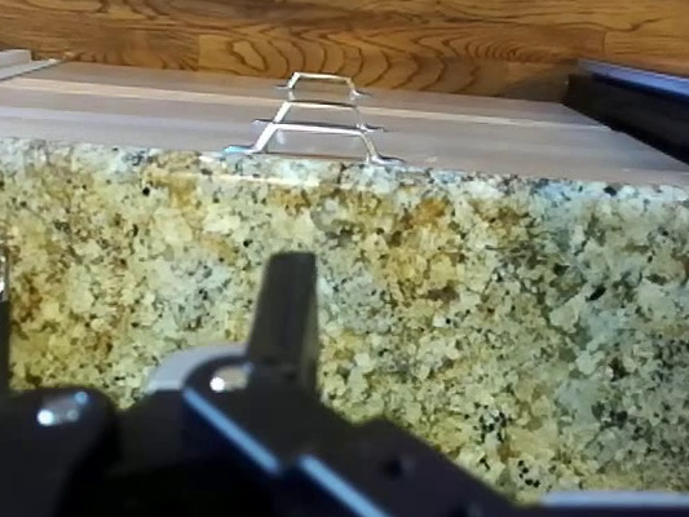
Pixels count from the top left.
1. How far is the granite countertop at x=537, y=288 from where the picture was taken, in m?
approximately 0.609 m
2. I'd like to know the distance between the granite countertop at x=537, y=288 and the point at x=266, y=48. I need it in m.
approximately 1.021 m
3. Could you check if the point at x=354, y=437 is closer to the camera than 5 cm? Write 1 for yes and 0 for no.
0
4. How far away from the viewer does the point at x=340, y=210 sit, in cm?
approximately 59.1 cm
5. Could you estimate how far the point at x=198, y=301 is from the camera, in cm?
approximately 61.1 cm
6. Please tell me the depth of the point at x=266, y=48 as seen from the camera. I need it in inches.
approximately 60.3 in
